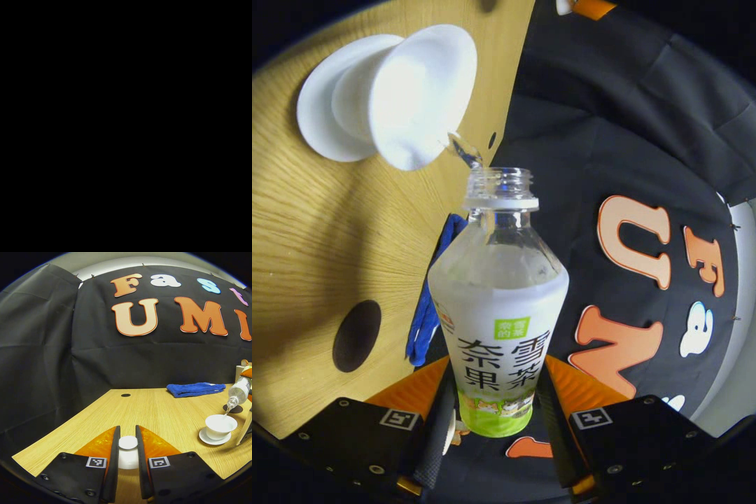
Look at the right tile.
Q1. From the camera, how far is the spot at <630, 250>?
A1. Somewhere near 20.6 inches.

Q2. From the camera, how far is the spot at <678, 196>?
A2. Somewhere near 23.7 inches.

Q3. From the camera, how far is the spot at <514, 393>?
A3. Somewhere near 3.6 inches.

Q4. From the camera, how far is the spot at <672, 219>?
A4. Somewhere near 22.8 inches.

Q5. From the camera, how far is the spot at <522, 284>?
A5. Somewhere near 2.7 inches.

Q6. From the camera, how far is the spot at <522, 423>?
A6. Somewhere near 4.3 inches.

